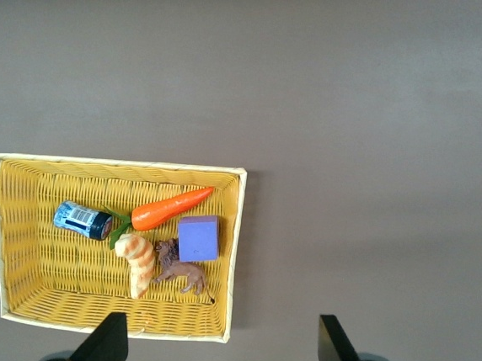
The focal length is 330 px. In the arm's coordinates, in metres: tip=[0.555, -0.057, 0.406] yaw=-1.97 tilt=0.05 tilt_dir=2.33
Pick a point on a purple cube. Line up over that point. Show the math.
Purple cube: at (198, 230)
Spot straight below the gripper: (243, 206)
Error right in the picture ≈ -0.071 m
Error up in the picture ≈ -0.038 m
Picture right, in the arm's axes = (cos(yaw), sin(yaw)) = (cos(-1.97), sin(-1.97)) = (-0.389, -0.921)
Picture up, in the arm's axes = (-sin(yaw), cos(yaw)) = (0.921, -0.389)
Move = error right × picture right + error up × picture up = -0.071 × (-0.389, -0.921) + (-0.038) × (0.921, -0.389) = (-0.007, 0.080) m
New position = tip + move = (0.555, -0.057) + (-0.007, 0.080) = (0.548, 0.023) m
Length of the move = √((-0.007)² + 0.080²) = 0.080 m
Lined up before moving (within 0.02 m)? 0.080 ≥ 0.02, so no
